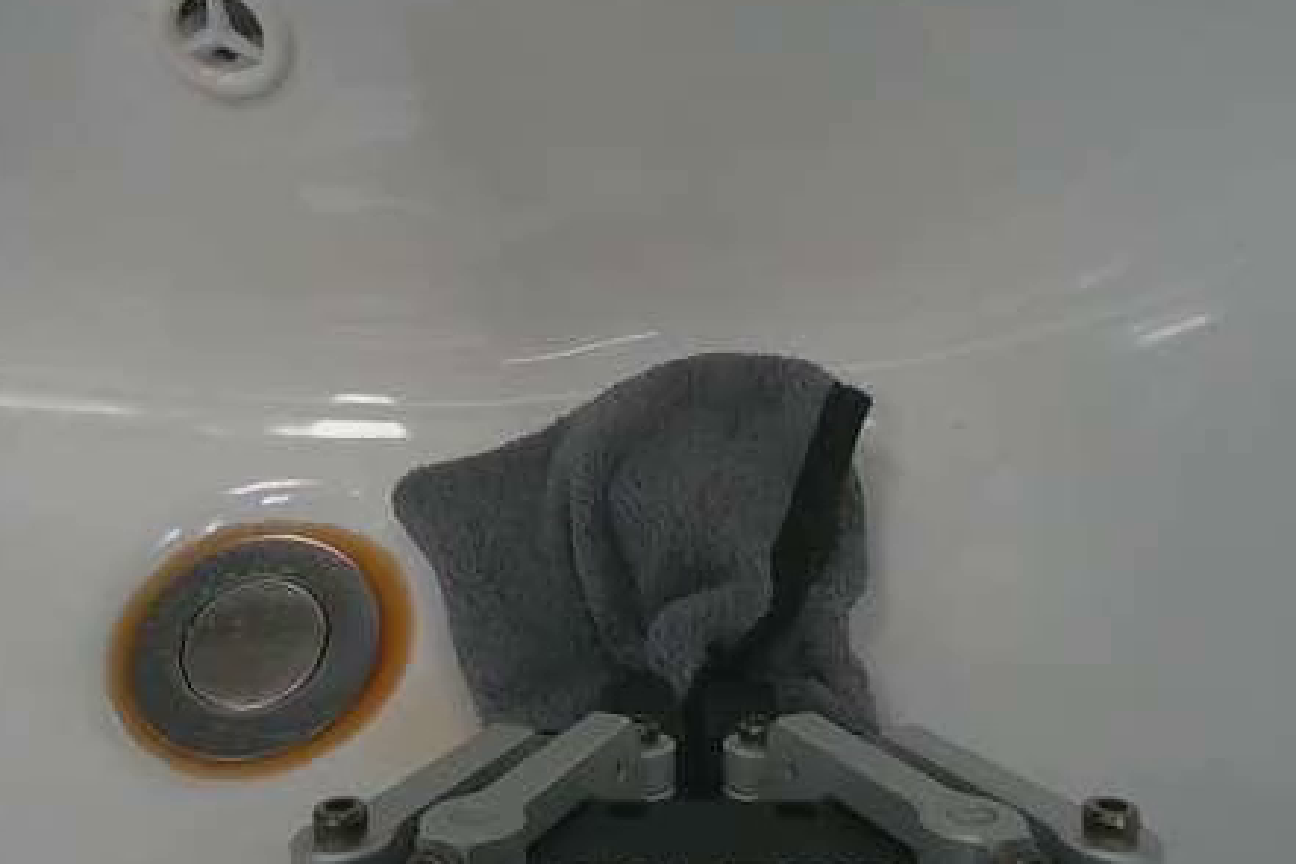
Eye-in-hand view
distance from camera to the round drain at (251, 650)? ~10.2 in.
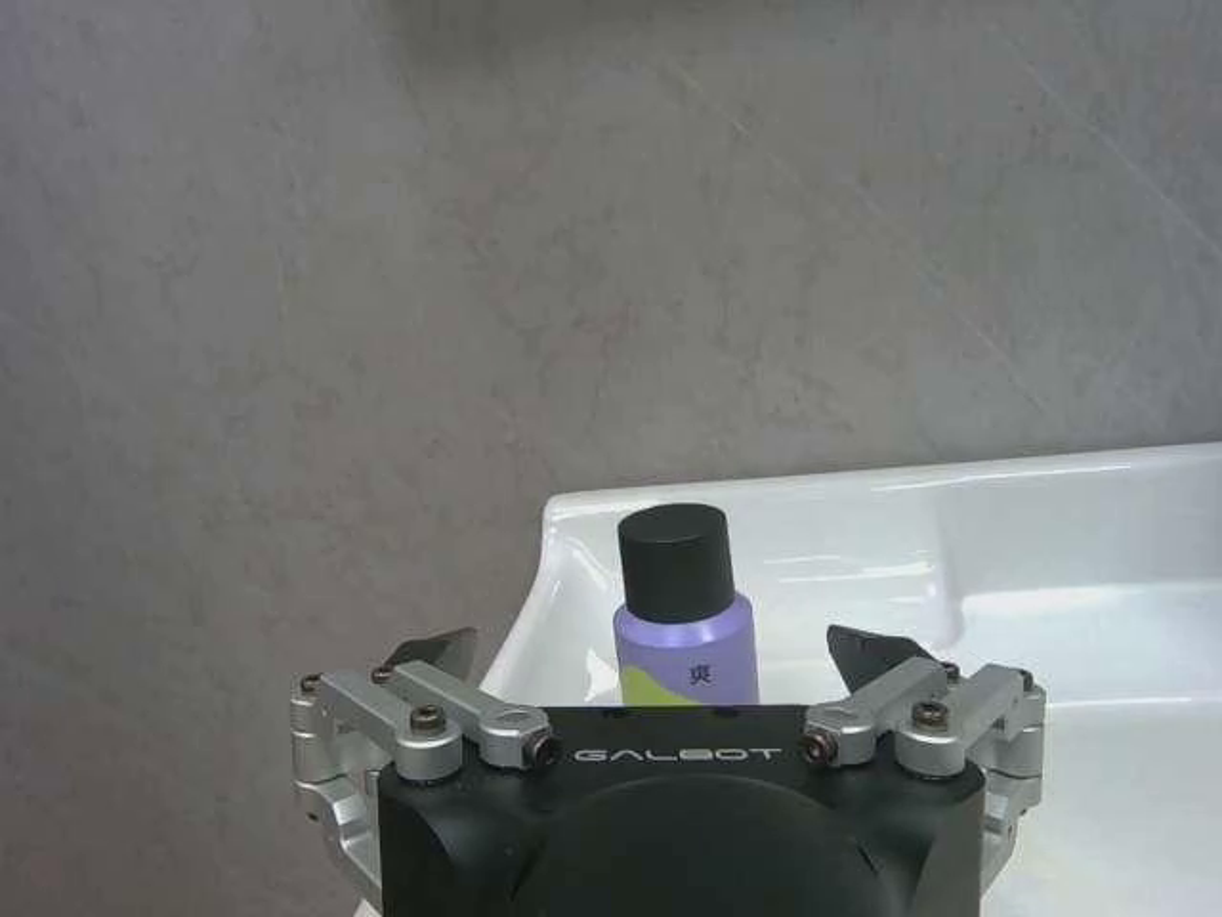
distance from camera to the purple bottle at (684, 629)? ~8.5 in.
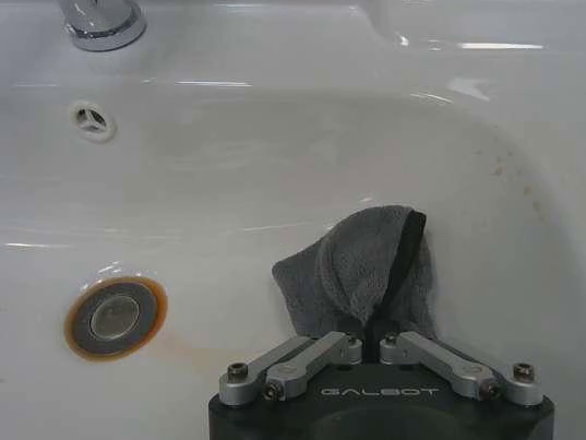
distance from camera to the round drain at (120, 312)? ~11.8 in.
